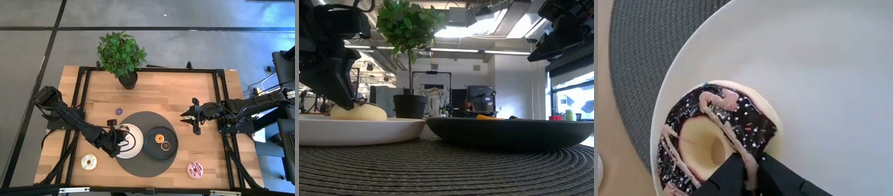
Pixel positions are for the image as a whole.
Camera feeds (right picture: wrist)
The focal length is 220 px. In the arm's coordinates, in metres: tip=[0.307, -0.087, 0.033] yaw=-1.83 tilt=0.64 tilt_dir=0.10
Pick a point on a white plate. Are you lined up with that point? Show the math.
White plate: pixel (856, 81)
Spot straight below the gripper: (749, 166)
Offset right in the image ≈ 0.063 m
Offset up in the image ≈ 0.046 m
Image right, in the arm's axes = (cos(yaw), sin(yaw)) = (cos(-1.83), sin(-1.83)) = (-0.256, -0.967)
Image up, in the arm's axes = (-sin(yaw), cos(yaw)) = (0.967, -0.256)
Move = offset right * image right + offset up * image up = 0.063 * (-0.256, -0.967) + 0.046 * (0.967, -0.256) = (0.028, -0.073) m
New position = tip + move = (0.307, -0.087) + (0.028, -0.073) = (0.335, -0.160) m
Length of the move = sqrt(0.028^2 + (-0.073)^2) = 0.078 m
Lined up (within 0.02 m)? 0.078 >= 0.02, so no
